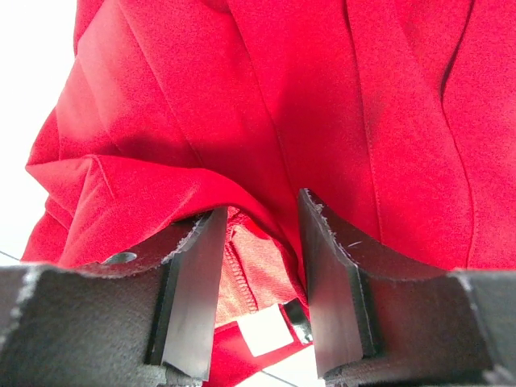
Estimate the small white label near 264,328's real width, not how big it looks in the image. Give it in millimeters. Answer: Around 32mm, I'd say.
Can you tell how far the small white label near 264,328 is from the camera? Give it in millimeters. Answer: 221mm, roughly.
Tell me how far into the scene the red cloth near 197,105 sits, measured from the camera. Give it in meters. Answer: The camera is 0.187m from the red cloth near 197,105.
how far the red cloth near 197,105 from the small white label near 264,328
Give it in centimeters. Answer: 15.5cm
